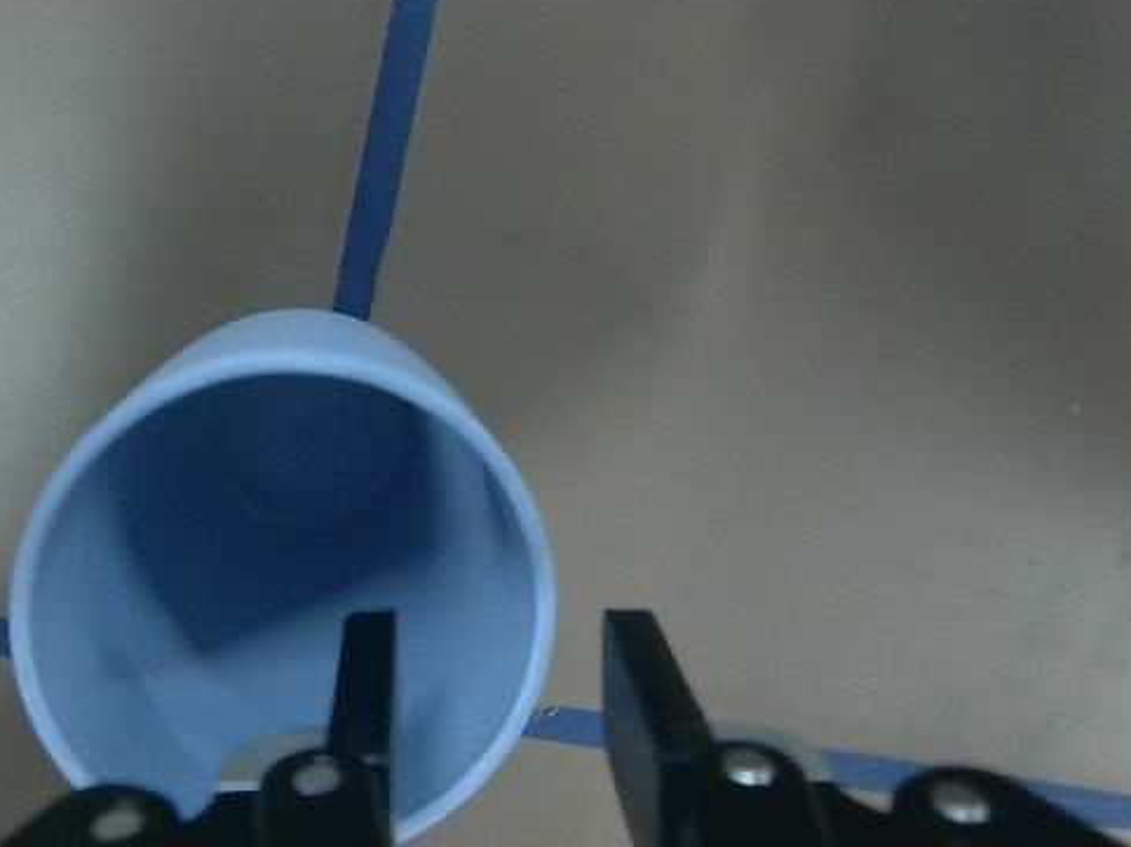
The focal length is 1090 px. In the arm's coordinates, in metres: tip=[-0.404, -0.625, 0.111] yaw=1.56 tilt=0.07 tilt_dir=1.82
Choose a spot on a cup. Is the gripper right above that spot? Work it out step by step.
Cup: at (296, 477)
Where the gripper would land: (495, 665)
Gap right in the picture ≈ -0.035 m
Gap up in the picture ≈ 0.004 m
Picture right, in the arm's axes = (cos(yaw), sin(yaw)) = (cos(1.56), sin(1.56)) = (0.011, 1.000)
Picture up, in the arm's axes = (-sin(yaw), cos(yaw)) = (-1.000, 0.011)
Move = gap right × picture right + gap up × picture up = -0.035 × (0.011, 1.000) + 0.004 × (-1.000, 0.011) = (-0.004, -0.035) m
New position = tip + move = (-0.404, -0.625) + (-0.004, -0.035) = (-0.408, -0.660) m
Length of the move = √((-0.004)² + (-0.035)²) = 0.035 m
Lined up (within 0.02 m)? 0.035 ≥ 0.02, so no
